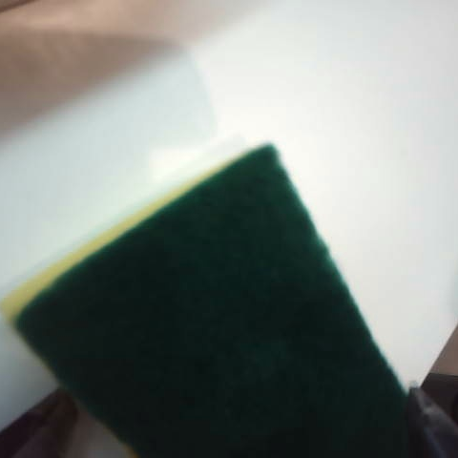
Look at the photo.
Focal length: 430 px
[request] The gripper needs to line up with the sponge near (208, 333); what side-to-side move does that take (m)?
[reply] left by 0.011
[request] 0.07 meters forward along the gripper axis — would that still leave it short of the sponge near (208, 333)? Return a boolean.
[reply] False
